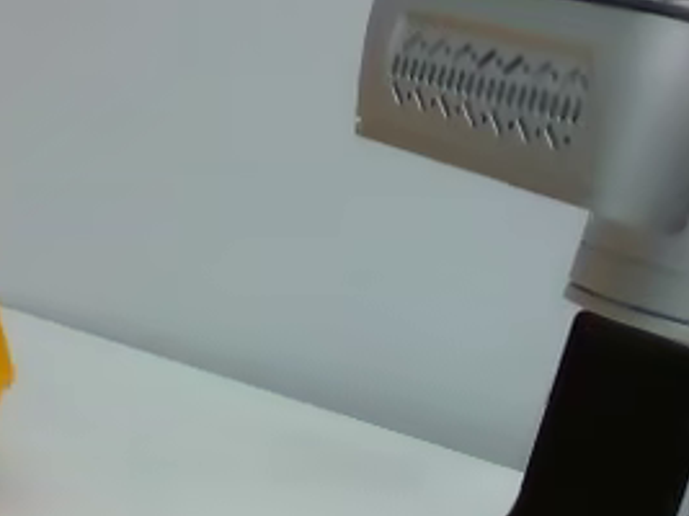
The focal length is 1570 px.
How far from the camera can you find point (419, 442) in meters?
0.844

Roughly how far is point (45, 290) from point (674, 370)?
23.19 inches

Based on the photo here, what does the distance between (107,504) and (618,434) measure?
306 millimetres

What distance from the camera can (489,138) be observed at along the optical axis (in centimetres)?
36.0

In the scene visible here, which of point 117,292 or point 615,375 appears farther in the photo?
point 117,292

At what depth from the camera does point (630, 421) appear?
368 millimetres

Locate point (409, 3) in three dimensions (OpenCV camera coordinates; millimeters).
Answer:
(14, -59, 376)

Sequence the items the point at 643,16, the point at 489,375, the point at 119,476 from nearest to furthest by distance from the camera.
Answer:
the point at 643,16 → the point at 119,476 → the point at 489,375

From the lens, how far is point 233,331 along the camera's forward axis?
0.887m

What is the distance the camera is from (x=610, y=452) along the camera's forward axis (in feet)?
1.216

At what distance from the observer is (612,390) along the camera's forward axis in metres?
0.369

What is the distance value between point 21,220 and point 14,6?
4.71 inches

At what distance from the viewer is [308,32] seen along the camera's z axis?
0.855 meters

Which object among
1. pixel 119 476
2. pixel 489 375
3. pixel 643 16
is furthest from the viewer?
pixel 489 375

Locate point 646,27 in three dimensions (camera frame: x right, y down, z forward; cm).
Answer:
(6.0, -4.6, 33.1)

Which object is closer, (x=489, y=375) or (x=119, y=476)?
(x=119, y=476)

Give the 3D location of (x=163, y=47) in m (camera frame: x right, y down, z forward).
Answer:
(-0.099, -0.115, 0.865)

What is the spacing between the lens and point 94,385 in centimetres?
78.2

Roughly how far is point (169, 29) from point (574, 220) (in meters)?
0.240

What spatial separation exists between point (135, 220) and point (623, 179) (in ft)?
1.885

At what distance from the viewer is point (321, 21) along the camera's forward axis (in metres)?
0.854
